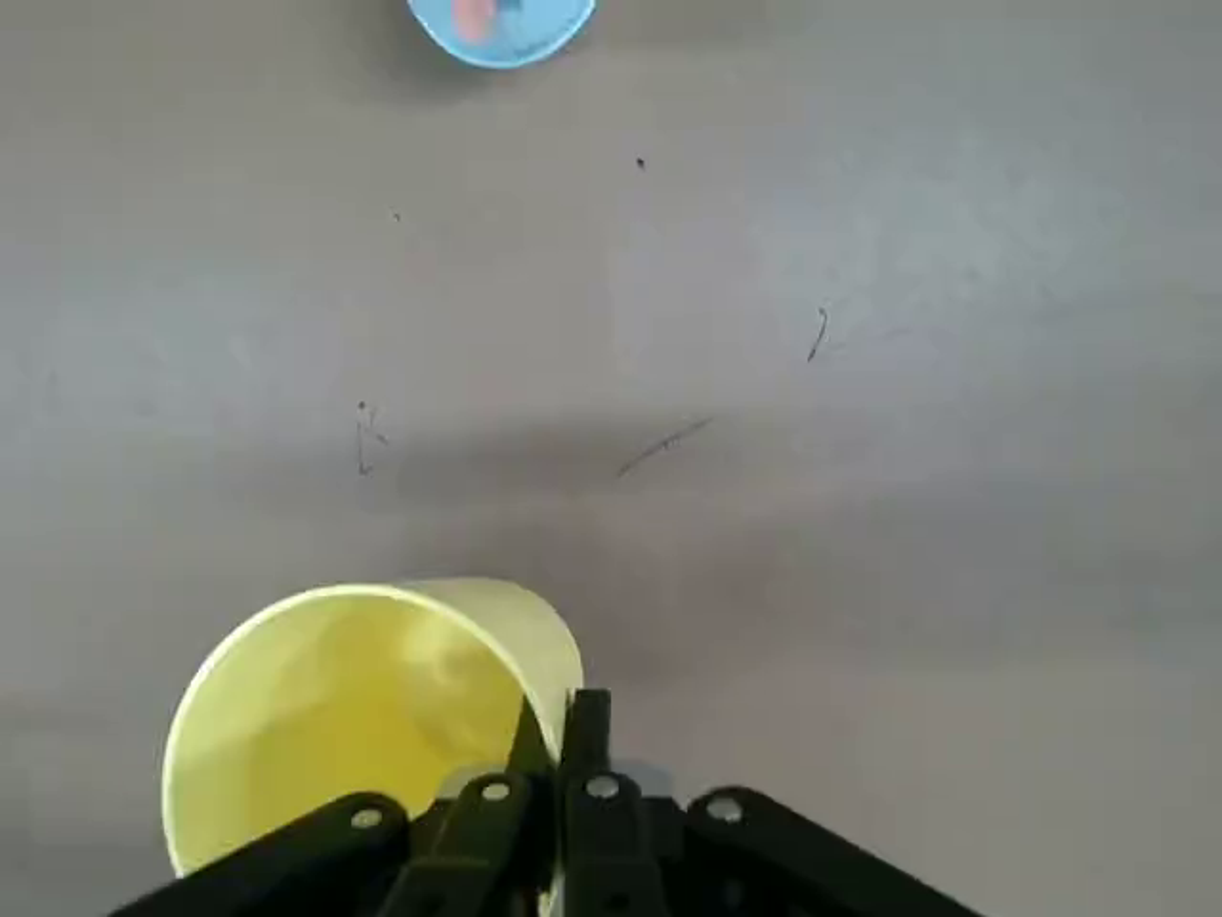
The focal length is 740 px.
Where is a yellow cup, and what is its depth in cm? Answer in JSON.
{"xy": [365, 736], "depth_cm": 18.7}
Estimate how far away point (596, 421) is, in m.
0.306
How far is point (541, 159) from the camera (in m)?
0.293
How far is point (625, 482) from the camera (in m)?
0.308
